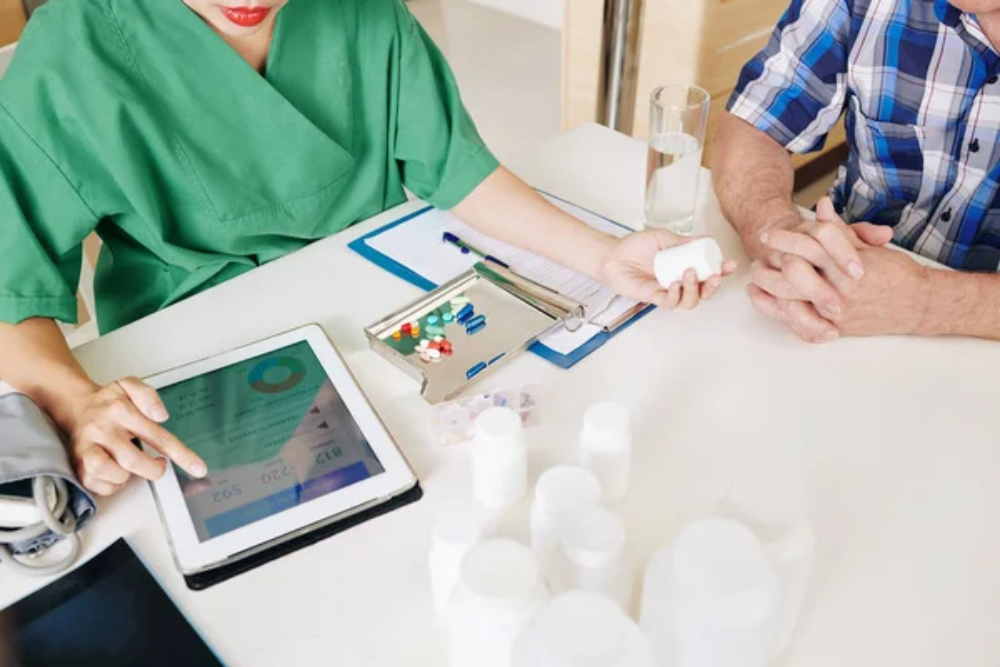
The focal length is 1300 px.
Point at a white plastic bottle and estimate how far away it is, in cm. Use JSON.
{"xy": [779, 537], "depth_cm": 87.3}
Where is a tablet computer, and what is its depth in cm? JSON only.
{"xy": [270, 449], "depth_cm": 102.6}
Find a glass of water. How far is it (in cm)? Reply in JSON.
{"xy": [675, 155], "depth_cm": 126.4}
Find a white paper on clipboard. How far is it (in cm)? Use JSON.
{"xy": [522, 262], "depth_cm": 125.7}
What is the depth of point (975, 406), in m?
1.074
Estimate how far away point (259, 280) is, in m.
1.222
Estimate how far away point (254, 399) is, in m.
1.074
